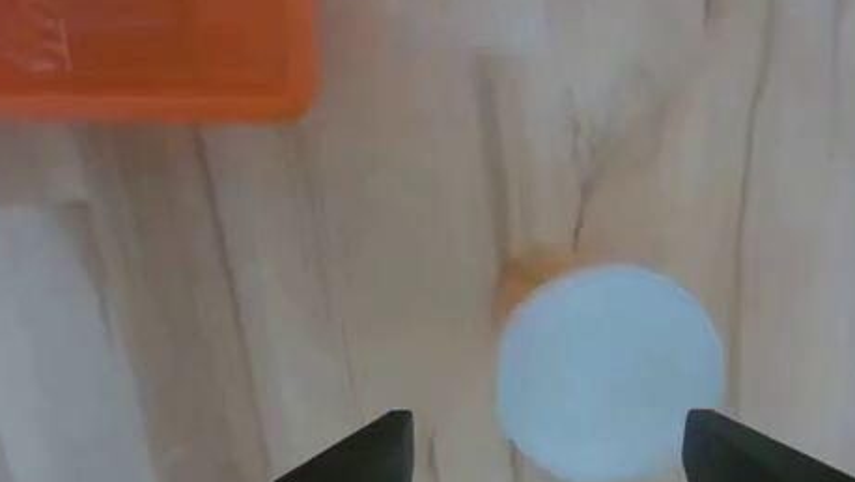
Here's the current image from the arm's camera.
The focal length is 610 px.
How far is it from the fingertips to the basket at pixel [178, 55]? Tell me briefly.
I estimate 0.141 m.
